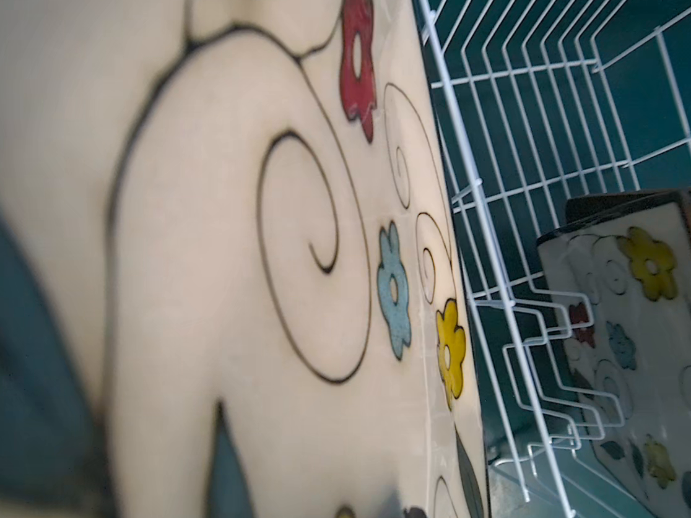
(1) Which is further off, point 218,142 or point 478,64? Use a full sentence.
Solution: As for point 218,142 and point 478,64, the farther away is point 478,64.
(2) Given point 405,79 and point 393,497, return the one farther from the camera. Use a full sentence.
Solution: Between point 405,79 and point 393,497, the object deeper in the scene is point 405,79.
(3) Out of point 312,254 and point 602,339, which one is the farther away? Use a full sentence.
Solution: In terms of distance to the camera, between point 312,254 and point 602,339 the larger belongs to point 602,339.
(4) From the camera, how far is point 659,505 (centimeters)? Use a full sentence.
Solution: Point 659,505 sits 29.5 cm from the camera.
